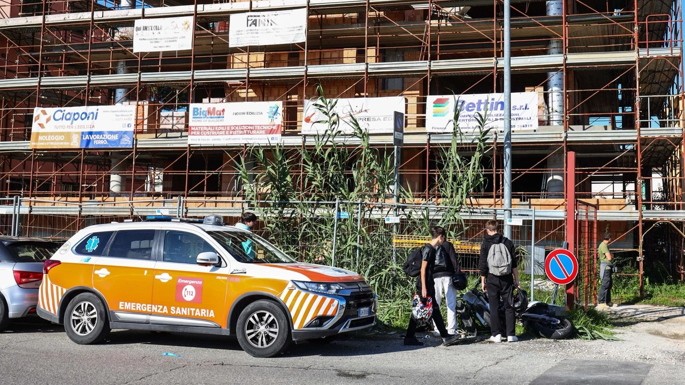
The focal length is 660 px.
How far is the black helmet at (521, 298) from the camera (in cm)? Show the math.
Endpoints: (520, 288), (520, 313)
Physical size ≈ 36.8 cm
Size in pixels = 313 − 288 = 25 px
Distance from the camera = focal length × physical size / size in pixels = 660 × 36.8 / 25 = 971.5 cm
